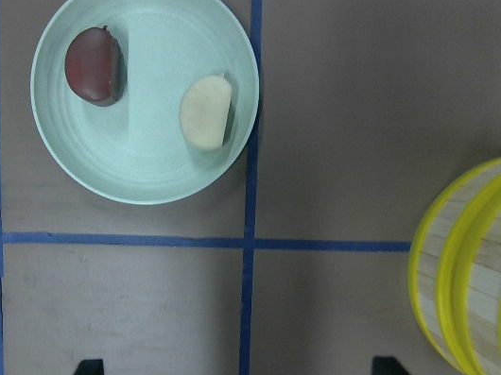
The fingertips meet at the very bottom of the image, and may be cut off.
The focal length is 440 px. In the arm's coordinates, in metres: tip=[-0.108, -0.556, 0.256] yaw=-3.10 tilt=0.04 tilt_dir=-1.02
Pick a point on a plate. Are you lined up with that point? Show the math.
Plate: at (126, 150)
Where the gripper would land: (219, 251)
Error right in the picture ~ -0.086 m
Error up in the picture ~ 0.097 m
Picture right, in the arm's axes = (cos(yaw), sin(yaw)) = (cos(-3.10), sin(-3.10)) = (-0.999, -0.042)
Picture up, in the arm's axes = (-sin(yaw), cos(yaw)) = (0.042, -0.999)
Move = error right * picture right + error up * picture up = -0.086 * (-0.999, -0.042) + 0.097 * (0.042, -0.999) = (0.090, -0.093) m
Target = tip + move = (-0.108, -0.556) + (0.090, -0.093) = (-0.018, -0.649) m
Length of the move = sqrt(0.090**2 + (-0.093)**2) = 0.129 m
Lined up (within 0.02 m)? 0.129 >= 0.02, so no
